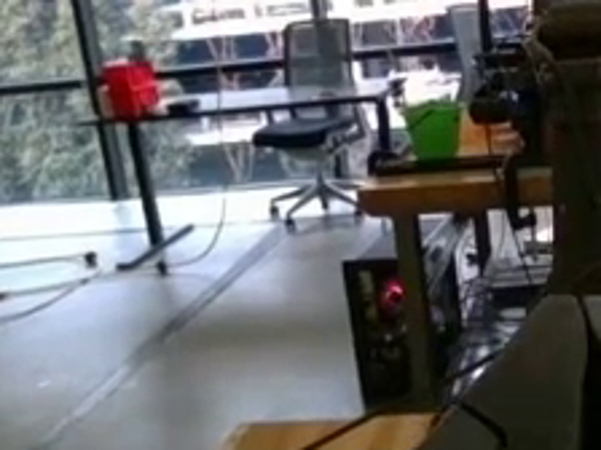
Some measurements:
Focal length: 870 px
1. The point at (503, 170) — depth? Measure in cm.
Approximately 194.2 cm.
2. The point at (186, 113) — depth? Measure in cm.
Approximately 468.4 cm.
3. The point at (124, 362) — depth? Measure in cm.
Approximately 347.6 cm.
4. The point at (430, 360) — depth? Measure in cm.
Approximately 225.7 cm.
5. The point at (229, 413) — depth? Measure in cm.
Approximately 287.9 cm.
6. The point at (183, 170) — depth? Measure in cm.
Approximately 530.3 cm.
